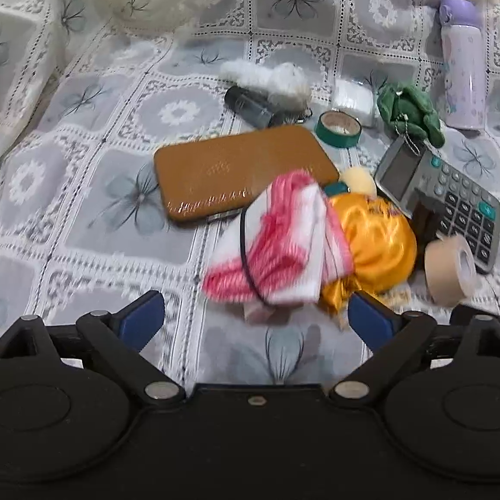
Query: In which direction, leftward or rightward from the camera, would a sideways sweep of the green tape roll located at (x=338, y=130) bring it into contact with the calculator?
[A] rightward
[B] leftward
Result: A
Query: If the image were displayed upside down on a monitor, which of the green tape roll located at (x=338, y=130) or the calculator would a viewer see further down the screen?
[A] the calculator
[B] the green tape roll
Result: B
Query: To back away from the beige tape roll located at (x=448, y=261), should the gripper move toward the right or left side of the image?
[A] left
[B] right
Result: A
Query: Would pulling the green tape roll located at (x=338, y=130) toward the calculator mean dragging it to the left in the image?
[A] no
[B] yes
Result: A
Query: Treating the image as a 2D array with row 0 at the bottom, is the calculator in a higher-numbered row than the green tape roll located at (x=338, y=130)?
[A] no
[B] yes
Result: A
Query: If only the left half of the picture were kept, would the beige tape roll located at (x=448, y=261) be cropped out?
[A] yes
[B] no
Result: A
